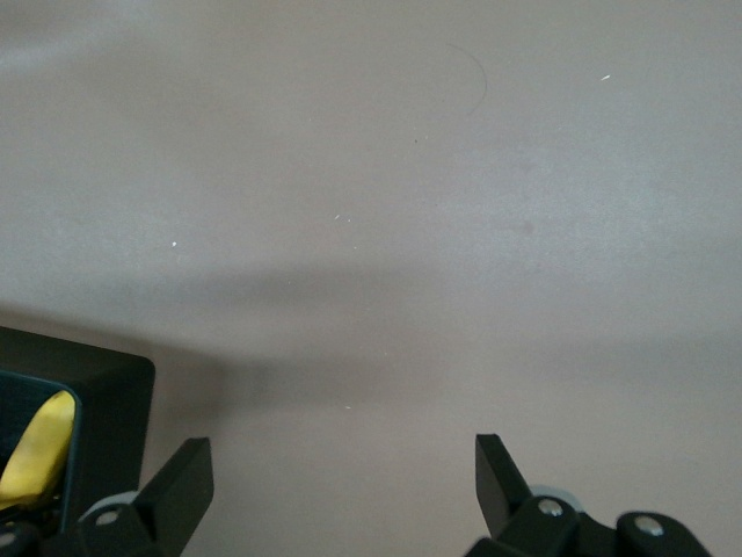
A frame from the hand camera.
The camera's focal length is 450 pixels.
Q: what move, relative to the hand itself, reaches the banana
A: 0.240 meters left, 0.103 meters down, 0.156 meters forward
